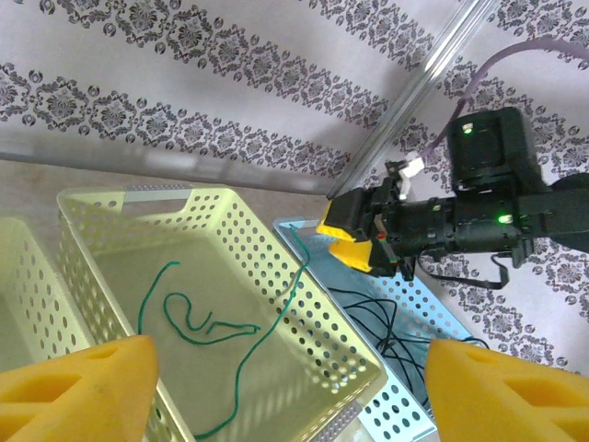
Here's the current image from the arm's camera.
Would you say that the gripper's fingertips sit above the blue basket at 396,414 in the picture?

yes

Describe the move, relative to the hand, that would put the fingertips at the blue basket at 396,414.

107 mm right, 261 mm down, 173 mm forward

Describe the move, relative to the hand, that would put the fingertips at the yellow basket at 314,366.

27 mm right, 255 mm down, 231 mm forward

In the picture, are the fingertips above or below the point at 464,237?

below

